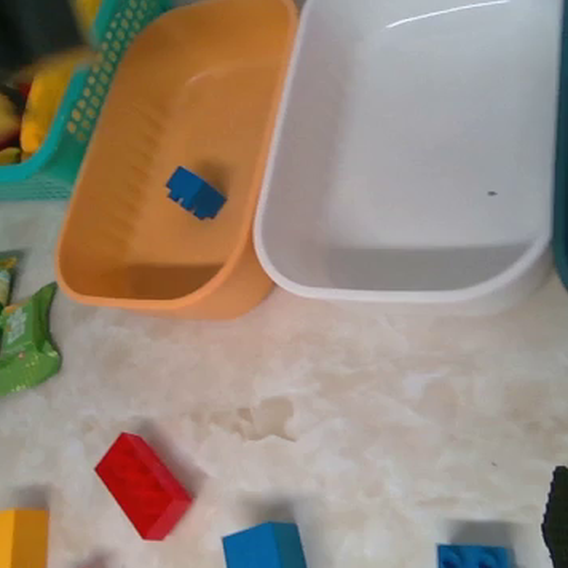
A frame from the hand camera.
Operator: How far in front of the end effector tip, along its axis, is the orange-yellow brick located at (15, 551) in cm? A rough figure will do. Leave out the unit.
Robot: 22
Operator: wrist view, how much up or down to line the jaws with the blue lego located at (267, 567) in cm? A rough figure will do. Leave out the unit. Positive means down.
Robot: 21
Operator: Is the gap between the fingertips and the white tray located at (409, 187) smaller than 20 cm?
Robot: No
